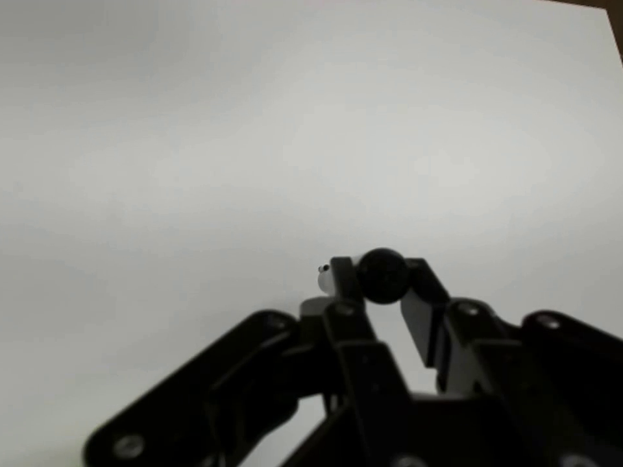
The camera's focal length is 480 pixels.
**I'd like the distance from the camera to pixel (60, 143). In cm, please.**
Depth: 27.8 cm.

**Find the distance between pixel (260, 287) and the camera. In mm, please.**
Estimated at 316 mm.

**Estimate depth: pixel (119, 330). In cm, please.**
27.2 cm, roughly.

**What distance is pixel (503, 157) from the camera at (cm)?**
About 44.9 cm.

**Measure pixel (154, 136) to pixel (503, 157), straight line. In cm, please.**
Somewhere around 31.5 cm.

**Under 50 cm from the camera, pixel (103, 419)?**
yes

